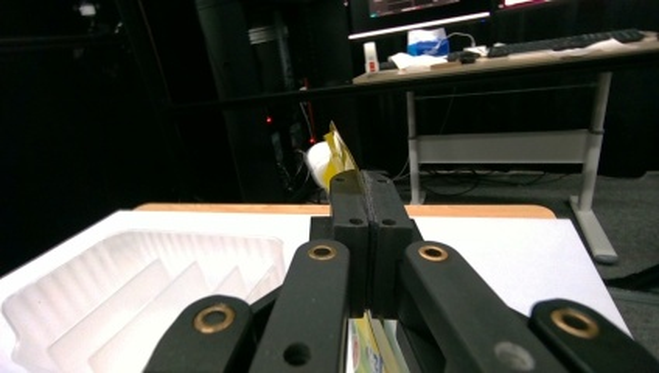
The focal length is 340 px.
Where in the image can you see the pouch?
[338, 156]

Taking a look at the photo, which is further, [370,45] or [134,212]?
[370,45]

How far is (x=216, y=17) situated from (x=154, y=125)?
55.2cm

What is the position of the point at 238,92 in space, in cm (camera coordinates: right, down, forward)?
(-43.4, -45.1, 162.3)

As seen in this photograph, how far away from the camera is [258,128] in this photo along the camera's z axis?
171.3 centimetres

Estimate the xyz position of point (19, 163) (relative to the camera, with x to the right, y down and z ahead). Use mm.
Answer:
(-976, -70, 1058)

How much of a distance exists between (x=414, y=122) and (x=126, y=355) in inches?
60.31

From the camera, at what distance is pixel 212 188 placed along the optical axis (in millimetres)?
1730

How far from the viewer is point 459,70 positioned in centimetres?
106.2

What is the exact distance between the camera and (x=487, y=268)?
14.14 inches

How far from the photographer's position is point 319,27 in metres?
1.544

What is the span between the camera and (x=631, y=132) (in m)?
1.688

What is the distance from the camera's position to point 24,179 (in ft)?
3.511

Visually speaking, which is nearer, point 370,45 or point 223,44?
point 370,45

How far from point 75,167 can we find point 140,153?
0.868 feet

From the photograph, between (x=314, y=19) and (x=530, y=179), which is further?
(x=530, y=179)

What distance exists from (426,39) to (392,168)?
0.890m

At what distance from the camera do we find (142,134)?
144.4cm
